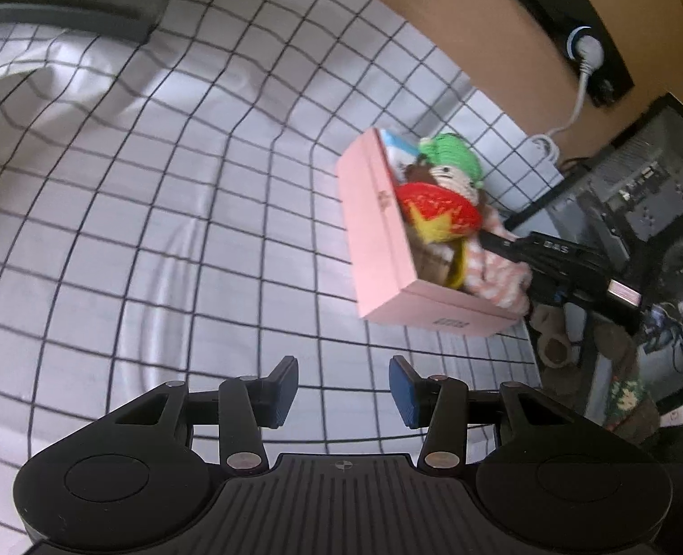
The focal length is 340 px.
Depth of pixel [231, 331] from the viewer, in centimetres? approx. 20.9 cm
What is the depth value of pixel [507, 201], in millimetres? approx. 463 mm
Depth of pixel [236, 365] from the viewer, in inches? approx. 7.8 in
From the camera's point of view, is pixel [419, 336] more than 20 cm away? yes
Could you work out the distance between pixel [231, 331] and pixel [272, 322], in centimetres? approx. 3.1 cm
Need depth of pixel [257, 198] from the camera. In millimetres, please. approx. 280 mm
